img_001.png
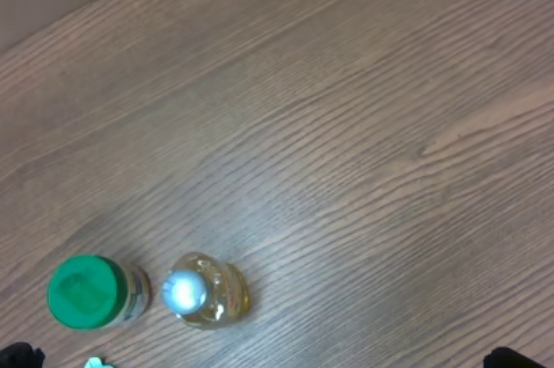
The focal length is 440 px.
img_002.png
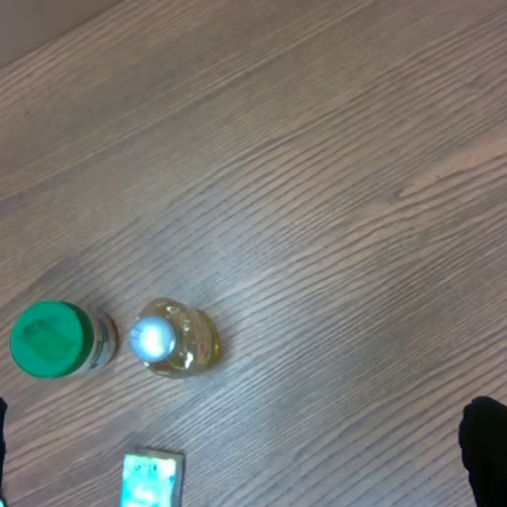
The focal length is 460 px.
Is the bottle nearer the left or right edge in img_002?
left

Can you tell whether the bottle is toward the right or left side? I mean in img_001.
left

